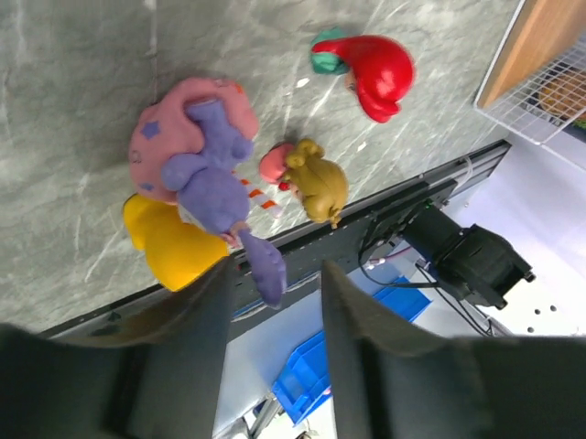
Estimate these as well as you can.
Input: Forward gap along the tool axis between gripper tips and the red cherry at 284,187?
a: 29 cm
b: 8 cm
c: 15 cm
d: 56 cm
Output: b
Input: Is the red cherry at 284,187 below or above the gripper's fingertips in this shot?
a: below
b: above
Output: b
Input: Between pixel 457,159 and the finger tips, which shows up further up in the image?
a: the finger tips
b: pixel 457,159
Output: b
